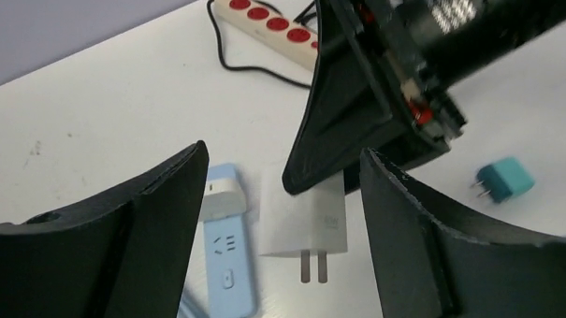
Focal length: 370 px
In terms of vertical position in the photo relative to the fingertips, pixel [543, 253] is further down.
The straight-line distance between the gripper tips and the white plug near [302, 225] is 69 millimeters.
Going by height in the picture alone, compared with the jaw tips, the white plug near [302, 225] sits lower.
